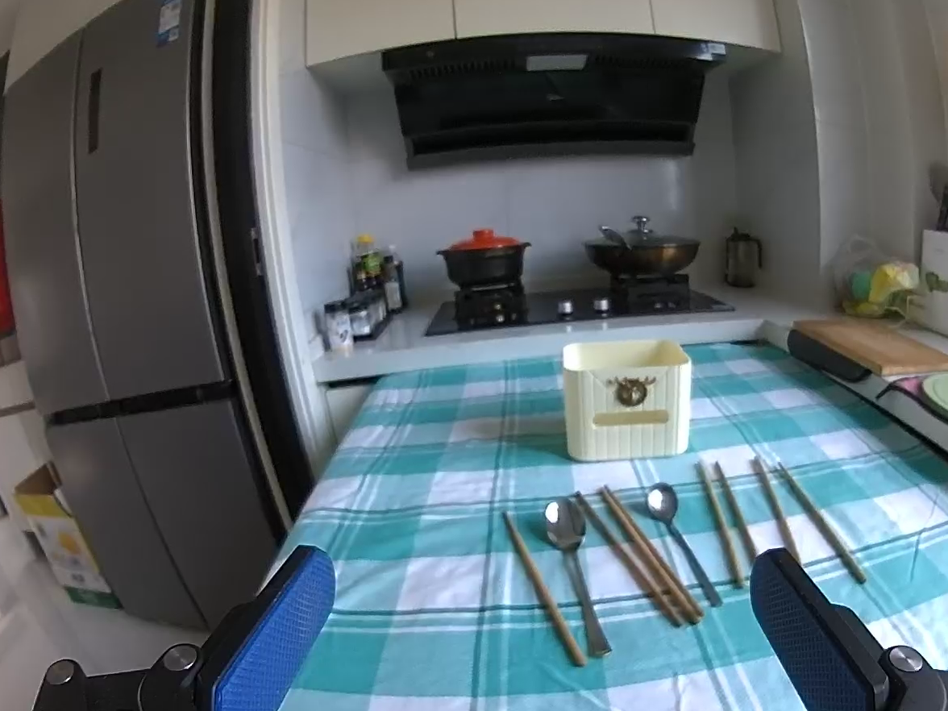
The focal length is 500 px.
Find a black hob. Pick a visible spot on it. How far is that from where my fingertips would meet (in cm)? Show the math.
Where the fingertips would meet: at (538, 539), depth: about 13.1 cm
Black hob: at (478, 306), depth: about 126.5 cm
Ahead = object depth - fingertip depth = 126.5 - 13.1 = 113.4 cm
Right of the fingertips: about -15.8 cm
Down from the fingertips: about -30.1 cm
Total distance = sqrt(ahead^2 + right^2 + down^2) = sqrt(113.4^2 + (-15.8)^2 + (-30.1)^2) = 118.4 cm
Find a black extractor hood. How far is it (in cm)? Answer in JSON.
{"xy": [536, 92], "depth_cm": 119.2}
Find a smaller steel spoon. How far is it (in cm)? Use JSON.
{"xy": [662, 500], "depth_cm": 52.2}
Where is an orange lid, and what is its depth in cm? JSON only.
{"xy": [483, 238], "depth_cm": 124.2}
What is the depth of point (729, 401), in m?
0.788
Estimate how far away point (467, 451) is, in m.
0.697
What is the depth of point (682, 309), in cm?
119.1
